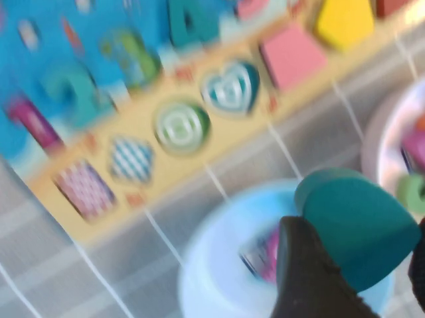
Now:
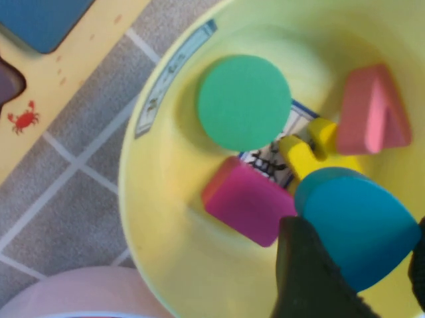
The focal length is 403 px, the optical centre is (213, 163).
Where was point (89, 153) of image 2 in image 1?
out of view
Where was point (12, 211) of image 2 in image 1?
out of view
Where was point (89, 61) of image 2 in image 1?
out of view
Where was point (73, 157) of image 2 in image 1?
out of view
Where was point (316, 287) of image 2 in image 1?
on the gripper
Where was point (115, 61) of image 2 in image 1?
out of view
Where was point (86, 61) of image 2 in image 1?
out of view
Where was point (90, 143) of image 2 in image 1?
out of view
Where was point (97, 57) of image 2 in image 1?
out of view
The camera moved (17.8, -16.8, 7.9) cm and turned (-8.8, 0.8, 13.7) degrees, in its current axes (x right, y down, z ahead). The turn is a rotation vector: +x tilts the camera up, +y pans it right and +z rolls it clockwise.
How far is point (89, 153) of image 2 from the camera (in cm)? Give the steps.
Match in image 1: out of view, so can't triangulate
Depth by eye ≈ 15.1 cm
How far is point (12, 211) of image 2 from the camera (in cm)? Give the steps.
Match in image 1: out of view, so can't triangulate
Depth by eye ≈ 15.3 cm
